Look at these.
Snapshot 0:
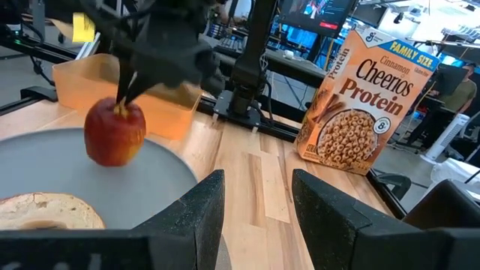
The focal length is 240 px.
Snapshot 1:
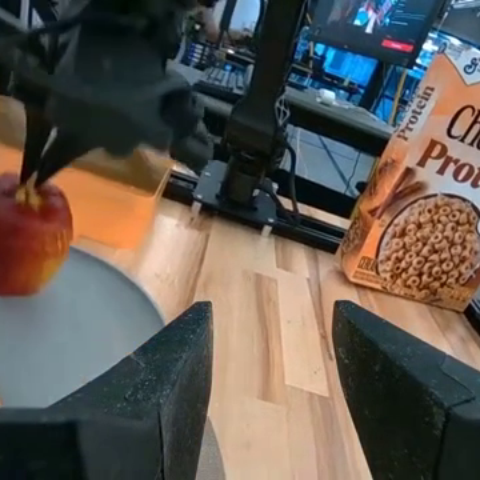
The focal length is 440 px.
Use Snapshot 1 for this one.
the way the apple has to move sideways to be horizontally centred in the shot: right.
